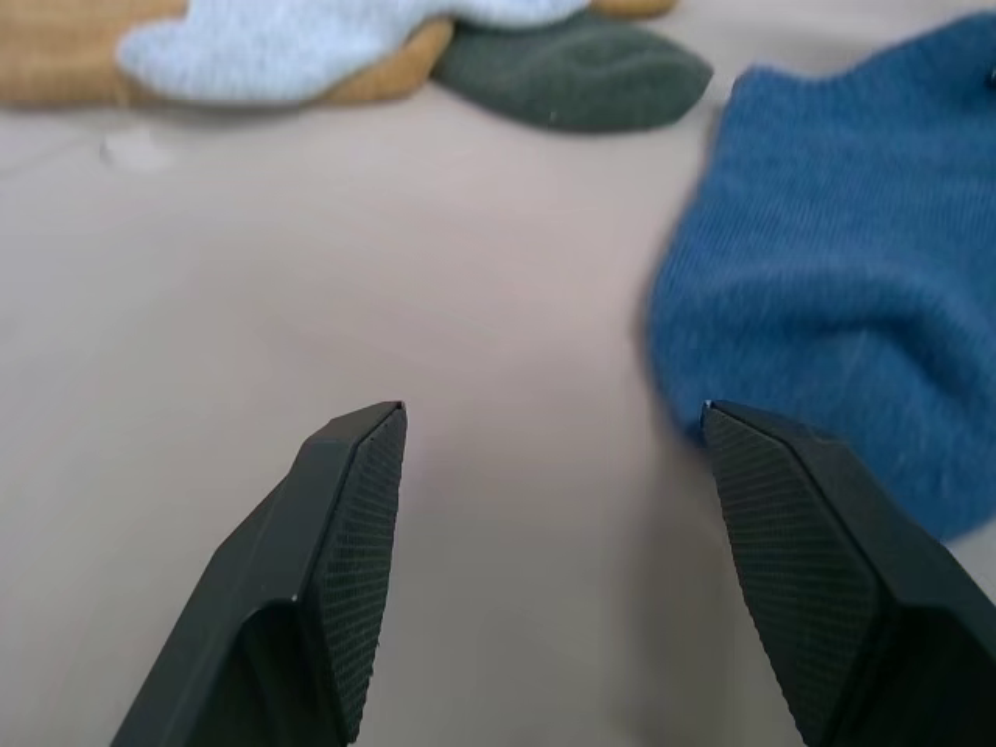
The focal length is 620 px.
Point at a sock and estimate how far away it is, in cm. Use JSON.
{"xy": [589, 73], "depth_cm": 18.6}
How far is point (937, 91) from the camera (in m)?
0.171
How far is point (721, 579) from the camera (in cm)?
9.0
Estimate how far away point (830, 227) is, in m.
0.136
